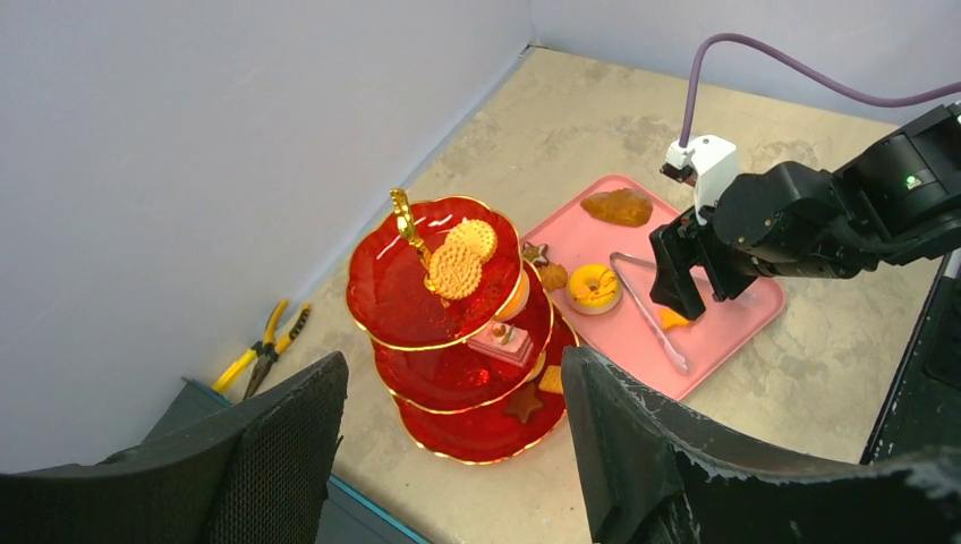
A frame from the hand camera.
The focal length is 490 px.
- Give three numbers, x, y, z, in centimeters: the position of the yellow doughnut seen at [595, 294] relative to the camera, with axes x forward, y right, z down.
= 61.4, 13.6, 2.2
